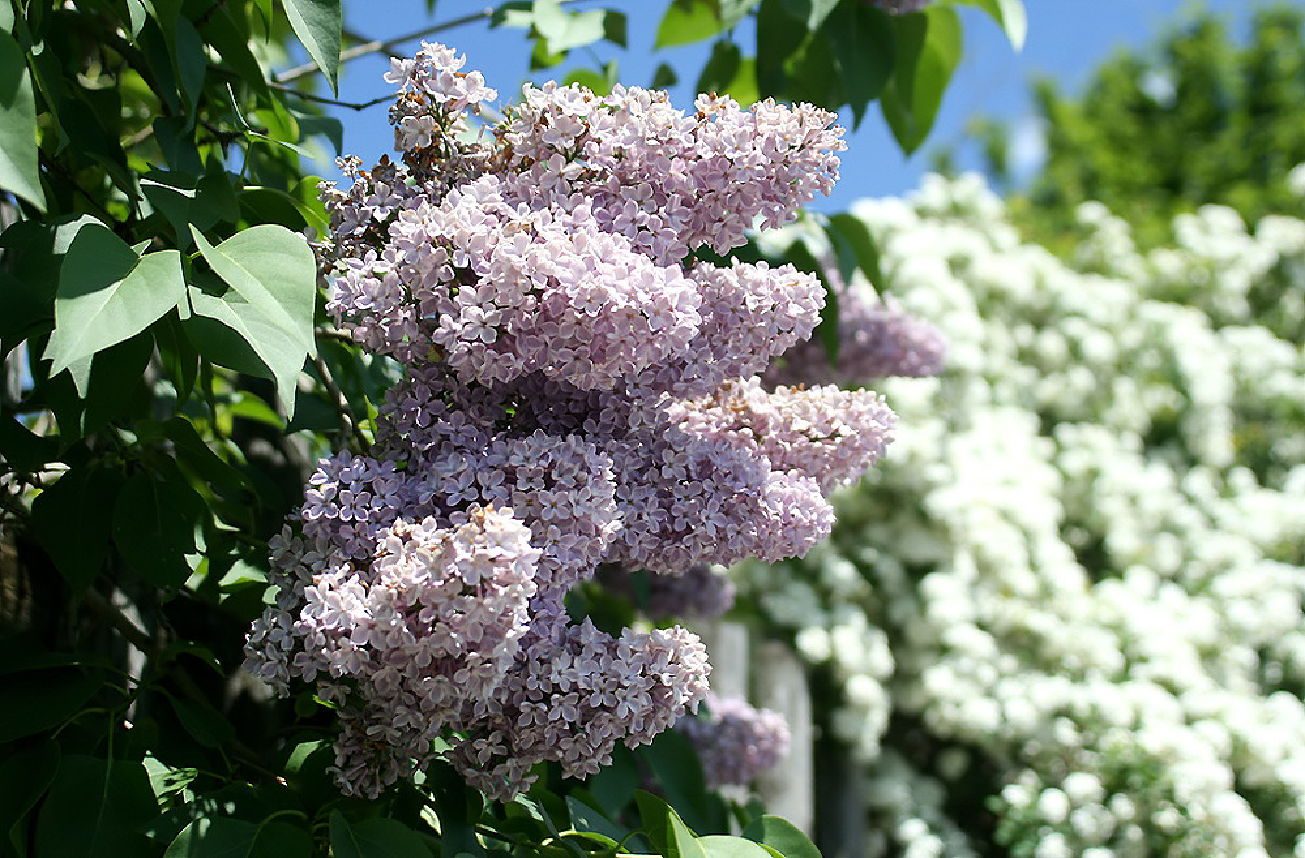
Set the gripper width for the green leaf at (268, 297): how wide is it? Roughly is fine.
Approximately 5 centimetres.
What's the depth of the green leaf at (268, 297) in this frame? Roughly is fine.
It's 75 centimetres away.
